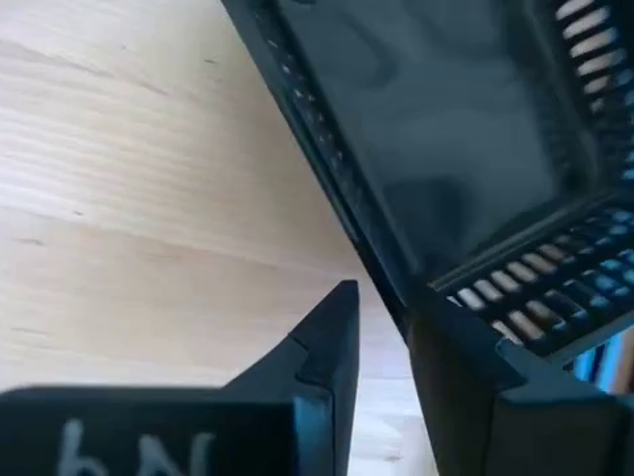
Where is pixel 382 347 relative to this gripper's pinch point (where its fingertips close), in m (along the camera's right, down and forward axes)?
(0.009, 0.025, 0.057)

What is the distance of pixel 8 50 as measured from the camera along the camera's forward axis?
133 millimetres

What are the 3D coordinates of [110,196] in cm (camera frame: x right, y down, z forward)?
(-6.7, -1.4, 14.1)

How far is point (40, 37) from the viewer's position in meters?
0.134

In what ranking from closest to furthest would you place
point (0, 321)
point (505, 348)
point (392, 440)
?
point (505, 348), point (0, 321), point (392, 440)

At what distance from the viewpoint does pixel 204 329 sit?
15.0 cm

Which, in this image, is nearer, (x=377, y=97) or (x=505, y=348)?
(x=505, y=348)

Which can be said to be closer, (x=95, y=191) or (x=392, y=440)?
(x=95, y=191)

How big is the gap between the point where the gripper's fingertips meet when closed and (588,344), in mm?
57

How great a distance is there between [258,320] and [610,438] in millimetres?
127

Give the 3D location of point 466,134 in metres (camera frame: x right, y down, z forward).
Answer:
(0.057, -0.039, 0.157)

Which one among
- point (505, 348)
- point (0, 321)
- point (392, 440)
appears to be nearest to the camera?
point (505, 348)

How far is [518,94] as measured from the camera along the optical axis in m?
0.158

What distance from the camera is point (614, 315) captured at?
0.111 meters

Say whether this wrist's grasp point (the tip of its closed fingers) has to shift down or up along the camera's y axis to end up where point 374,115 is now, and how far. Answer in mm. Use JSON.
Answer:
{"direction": "up", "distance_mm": 62}

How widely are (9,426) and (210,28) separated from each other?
5.53 inches

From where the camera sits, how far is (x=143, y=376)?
14.7cm

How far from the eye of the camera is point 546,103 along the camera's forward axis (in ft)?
0.523

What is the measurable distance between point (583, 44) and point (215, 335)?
0.173 m

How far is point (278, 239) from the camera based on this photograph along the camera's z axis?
154mm

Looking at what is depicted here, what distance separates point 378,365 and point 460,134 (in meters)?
0.094

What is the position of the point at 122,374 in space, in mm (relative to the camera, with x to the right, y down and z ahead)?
(-65, 46, 145)

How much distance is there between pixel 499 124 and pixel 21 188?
0.543ft

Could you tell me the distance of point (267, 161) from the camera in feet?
0.498

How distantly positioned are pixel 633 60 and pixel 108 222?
7.29 inches

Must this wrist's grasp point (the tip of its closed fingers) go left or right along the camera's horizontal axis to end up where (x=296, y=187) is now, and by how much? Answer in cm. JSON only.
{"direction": "left", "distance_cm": 2.4}
